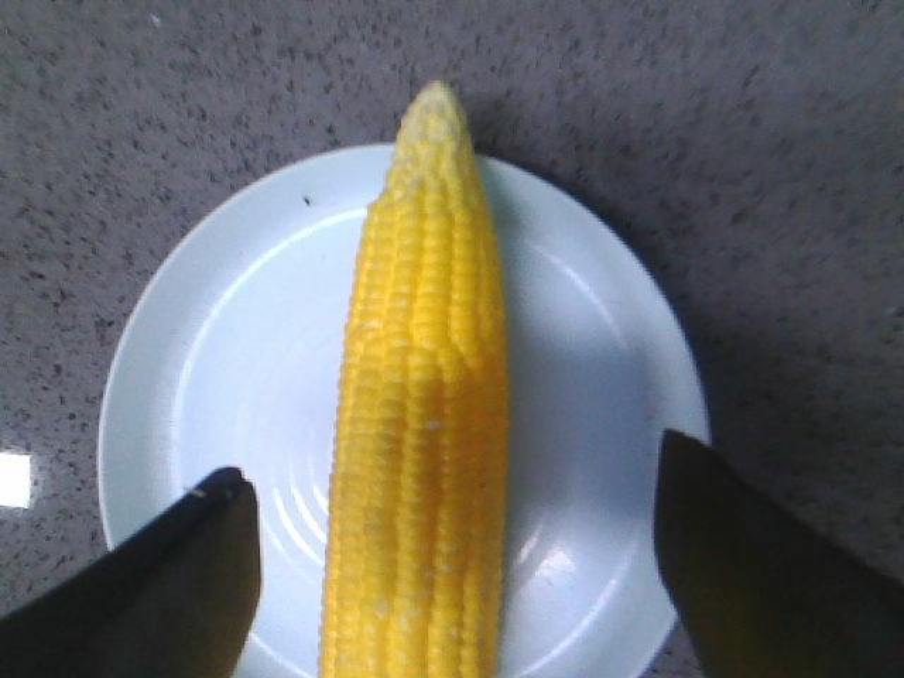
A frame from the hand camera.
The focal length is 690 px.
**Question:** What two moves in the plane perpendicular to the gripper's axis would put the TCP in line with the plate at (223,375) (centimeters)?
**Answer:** left 7.8 cm and down 2.6 cm

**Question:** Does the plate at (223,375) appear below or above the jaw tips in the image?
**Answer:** above

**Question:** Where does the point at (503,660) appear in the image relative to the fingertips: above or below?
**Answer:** below

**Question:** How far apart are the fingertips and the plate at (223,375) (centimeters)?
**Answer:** around 13.9 cm

